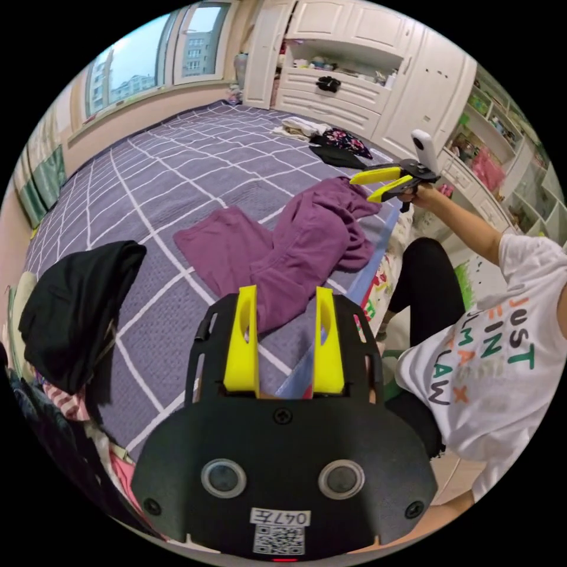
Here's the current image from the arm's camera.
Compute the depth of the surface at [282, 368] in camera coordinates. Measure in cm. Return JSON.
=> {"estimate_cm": 24.6}
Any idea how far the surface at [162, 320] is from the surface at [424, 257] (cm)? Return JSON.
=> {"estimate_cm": 66.5}
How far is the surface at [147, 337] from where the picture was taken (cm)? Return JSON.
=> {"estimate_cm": 22.1}
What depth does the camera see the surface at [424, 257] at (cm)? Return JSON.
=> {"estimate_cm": 38.9}
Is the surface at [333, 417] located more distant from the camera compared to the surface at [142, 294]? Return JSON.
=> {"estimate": false}
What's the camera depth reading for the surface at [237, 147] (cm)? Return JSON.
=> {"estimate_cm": 61.0}
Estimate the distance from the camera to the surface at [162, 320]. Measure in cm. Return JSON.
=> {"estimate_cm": 24.0}
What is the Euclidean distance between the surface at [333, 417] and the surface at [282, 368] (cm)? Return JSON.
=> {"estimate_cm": 22.0}
